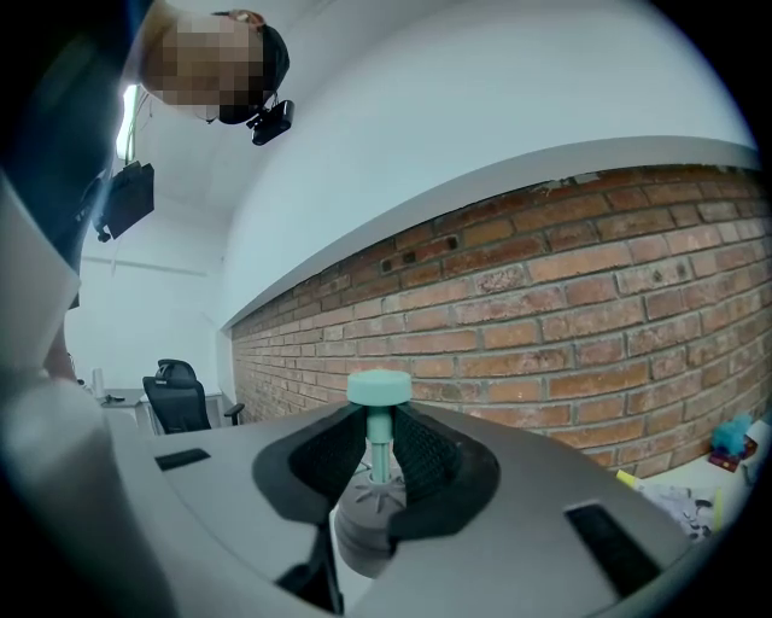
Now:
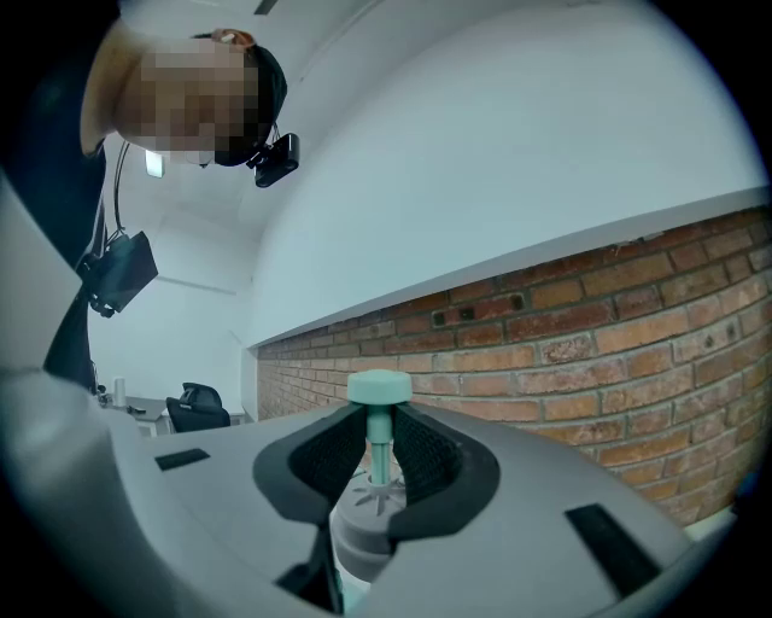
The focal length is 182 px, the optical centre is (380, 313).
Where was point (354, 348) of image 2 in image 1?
[316, 306]
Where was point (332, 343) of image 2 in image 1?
[297, 305]
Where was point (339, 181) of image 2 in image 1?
[304, 153]
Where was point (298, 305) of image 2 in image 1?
[264, 271]
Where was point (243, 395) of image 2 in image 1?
[219, 376]
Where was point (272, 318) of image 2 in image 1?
[241, 290]
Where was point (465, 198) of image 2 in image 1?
[399, 153]
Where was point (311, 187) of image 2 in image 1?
[280, 161]
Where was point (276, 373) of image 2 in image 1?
[249, 348]
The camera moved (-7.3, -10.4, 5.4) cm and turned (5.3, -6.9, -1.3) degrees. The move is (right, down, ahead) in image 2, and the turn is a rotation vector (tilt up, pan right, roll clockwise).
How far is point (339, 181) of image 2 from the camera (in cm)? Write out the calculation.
In image 1: (304, 153)
Lens distortion: too large to triangulate
Depth ≈ 73.0 cm
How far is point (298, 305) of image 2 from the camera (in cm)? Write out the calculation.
In image 1: (264, 271)
Lens distortion: too large to triangulate
Depth ≈ 79.6 cm
